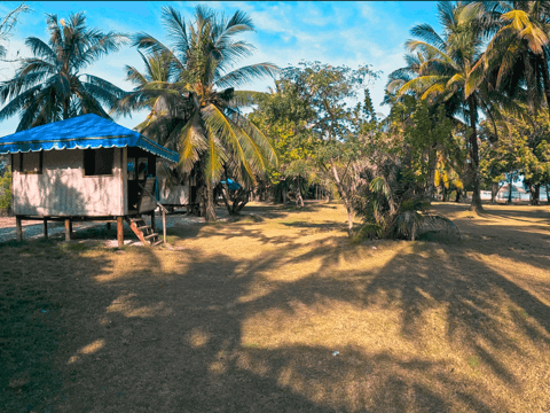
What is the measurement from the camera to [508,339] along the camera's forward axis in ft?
15.6

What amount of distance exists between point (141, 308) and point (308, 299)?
265 centimetres

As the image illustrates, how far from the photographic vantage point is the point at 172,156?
41.2 feet

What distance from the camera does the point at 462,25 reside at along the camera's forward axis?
1846 cm

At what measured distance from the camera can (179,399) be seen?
3.43m

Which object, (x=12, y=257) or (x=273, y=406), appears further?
(x=12, y=257)

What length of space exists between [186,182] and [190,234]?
8897 mm

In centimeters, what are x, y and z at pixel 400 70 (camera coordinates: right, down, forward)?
(847, -921, 2621)

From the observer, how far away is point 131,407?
10.8ft

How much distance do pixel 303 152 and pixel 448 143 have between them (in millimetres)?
10133

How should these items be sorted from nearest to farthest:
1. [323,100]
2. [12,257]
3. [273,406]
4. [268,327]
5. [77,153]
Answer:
[273,406] → [268,327] → [12,257] → [77,153] → [323,100]

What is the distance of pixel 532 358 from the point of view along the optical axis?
4309 mm

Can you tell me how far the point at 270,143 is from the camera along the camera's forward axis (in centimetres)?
1793

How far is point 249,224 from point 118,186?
851cm

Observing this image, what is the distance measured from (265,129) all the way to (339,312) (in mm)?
18722

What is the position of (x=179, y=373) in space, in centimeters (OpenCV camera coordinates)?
(-99, 172, 389)

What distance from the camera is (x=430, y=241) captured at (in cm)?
1092

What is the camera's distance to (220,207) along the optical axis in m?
32.6

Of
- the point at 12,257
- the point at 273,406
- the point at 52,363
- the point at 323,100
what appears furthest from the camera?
the point at 323,100

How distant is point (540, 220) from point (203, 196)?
16.5m

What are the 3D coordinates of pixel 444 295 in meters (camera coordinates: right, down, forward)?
(2.74, 1.44, 6.31)

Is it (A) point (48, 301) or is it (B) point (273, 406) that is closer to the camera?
(B) point (273, 406)

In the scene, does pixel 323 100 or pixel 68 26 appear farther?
pixel 323 100
